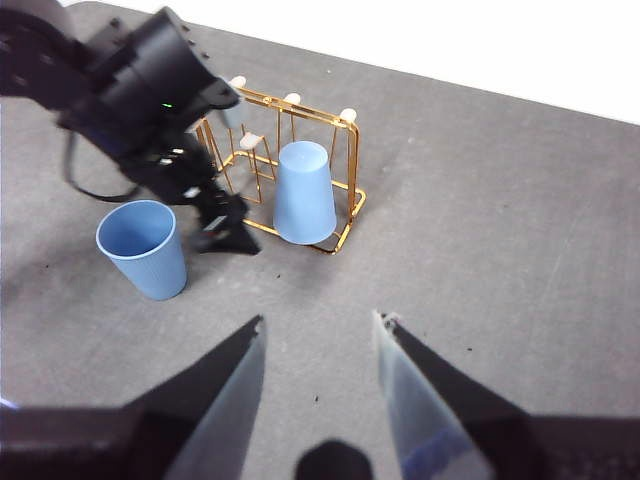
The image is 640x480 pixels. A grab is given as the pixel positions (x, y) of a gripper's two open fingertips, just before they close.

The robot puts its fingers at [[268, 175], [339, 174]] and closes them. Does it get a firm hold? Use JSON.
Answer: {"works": true}

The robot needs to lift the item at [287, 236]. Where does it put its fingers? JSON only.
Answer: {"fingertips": [[268, 184], [339, 181]]}

